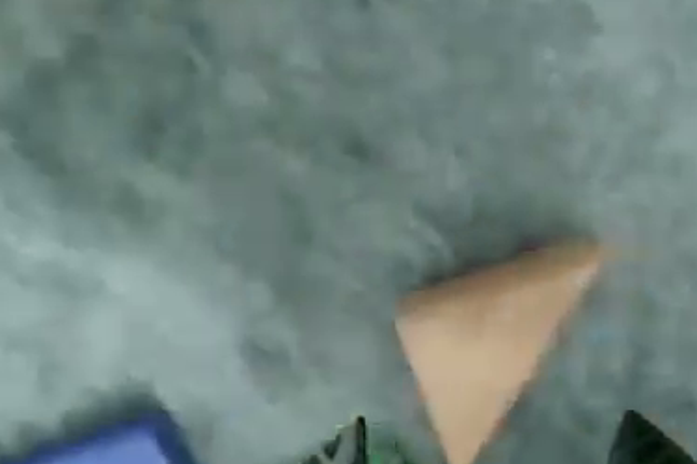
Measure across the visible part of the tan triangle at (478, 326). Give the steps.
Real size ~ 2.2 cm
Edge pixels: (422, 289), (538, 367)
Size in pixels = sqrt((538 - 422)**2 + (367 - 289)**2) = 140 px
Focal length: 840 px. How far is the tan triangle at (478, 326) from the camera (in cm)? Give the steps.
Distance from the camera = focal length * real size / size in pixels = 840 * 2.2 / 140 = 13.2 cm
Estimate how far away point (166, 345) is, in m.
0.14
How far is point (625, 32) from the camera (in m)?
0.12
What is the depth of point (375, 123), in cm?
12.3
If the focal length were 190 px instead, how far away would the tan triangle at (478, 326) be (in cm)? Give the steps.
Distance from the camera = focal length * real size / size in pixels = 190 * 2.2 / 140 = 3.0 cm
